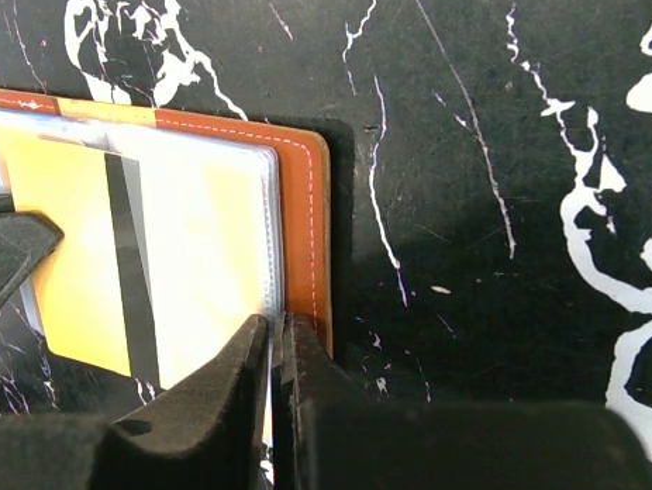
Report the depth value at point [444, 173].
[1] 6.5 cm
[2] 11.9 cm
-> 2
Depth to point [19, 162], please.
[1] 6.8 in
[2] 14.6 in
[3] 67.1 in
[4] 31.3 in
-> 1
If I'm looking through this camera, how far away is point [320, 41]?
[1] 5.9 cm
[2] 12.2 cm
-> 2
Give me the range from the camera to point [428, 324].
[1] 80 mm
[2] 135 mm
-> 2
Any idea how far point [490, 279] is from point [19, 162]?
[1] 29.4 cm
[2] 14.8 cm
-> 2
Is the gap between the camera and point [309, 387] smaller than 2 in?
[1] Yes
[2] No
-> 2
